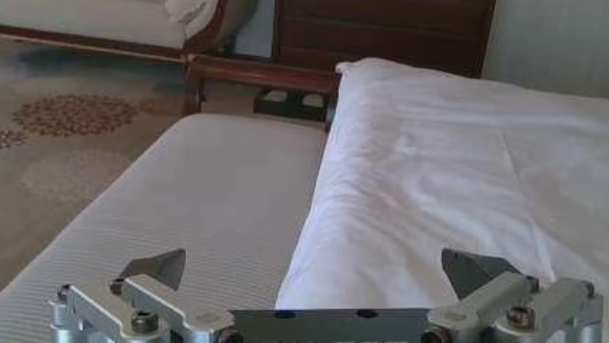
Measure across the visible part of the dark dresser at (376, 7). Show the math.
True span ≈ 113.7 cm
Edges: (277, 2), (492, 14)
Apparent span = √((492 - 277)² + (14 - 2)²) = 215 px
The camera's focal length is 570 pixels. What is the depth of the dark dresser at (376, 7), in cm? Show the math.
Depth = focal length × true span / apparent span = 570 × 113.7 / 215 = 301.4 cm
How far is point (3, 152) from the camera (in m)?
2.30
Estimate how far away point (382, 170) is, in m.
1.00
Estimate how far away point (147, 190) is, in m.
1.21
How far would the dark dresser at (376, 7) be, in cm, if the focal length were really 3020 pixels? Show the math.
Depth = focal length × true span / apparent span = 3020 × 113.7 / 215 = 1597.1 cm
